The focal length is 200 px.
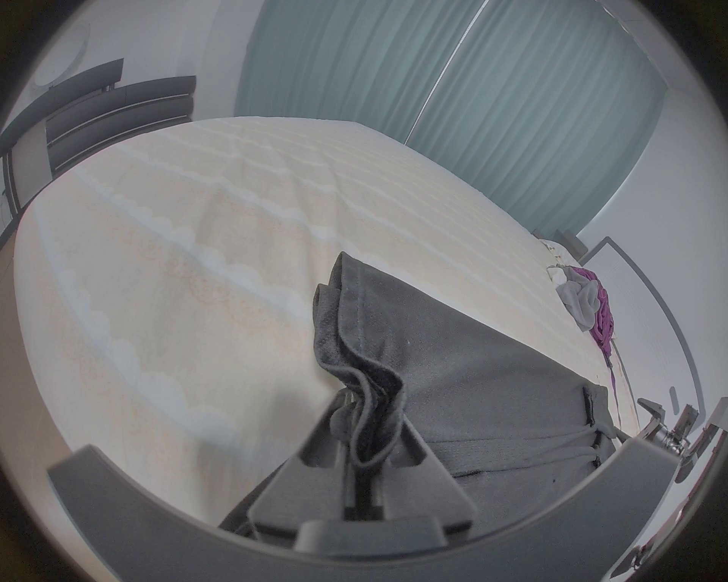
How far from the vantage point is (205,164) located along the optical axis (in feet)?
0.547

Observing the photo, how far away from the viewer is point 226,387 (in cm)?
7.3

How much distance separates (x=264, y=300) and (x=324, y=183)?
180 millimetres

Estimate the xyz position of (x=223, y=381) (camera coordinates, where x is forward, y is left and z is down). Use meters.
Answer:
(0.073, 0.064, 0.041)

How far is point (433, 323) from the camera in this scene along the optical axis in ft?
0.447

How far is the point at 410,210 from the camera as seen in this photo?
274 mm

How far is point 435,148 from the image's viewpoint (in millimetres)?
1201

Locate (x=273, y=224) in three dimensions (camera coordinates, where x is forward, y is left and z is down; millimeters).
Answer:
(148, 74, -55)

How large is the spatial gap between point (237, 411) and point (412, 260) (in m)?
0.180

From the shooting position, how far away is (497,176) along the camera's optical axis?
1.188 metres

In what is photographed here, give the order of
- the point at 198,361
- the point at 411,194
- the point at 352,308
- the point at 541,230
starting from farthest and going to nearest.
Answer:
the point at 541,230, the point at 411,194, the point at 352,308, the point at 198,361

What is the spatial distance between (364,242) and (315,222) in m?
0.047

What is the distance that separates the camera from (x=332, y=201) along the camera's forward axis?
0.655 feet

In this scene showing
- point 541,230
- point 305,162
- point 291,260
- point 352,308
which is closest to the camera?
point 352,308

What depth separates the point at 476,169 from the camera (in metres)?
1.208

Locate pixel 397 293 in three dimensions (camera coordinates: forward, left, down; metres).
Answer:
(0.135, -0.024, 0.002)

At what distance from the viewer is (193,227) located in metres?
0.113

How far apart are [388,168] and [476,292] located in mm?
349

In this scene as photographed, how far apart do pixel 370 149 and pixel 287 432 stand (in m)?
0.624

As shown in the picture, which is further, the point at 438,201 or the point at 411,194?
the point at 438,201

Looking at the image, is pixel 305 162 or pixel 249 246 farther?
pixel 305 162

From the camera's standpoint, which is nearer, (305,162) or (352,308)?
(352,308)

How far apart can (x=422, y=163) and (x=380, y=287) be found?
815mm
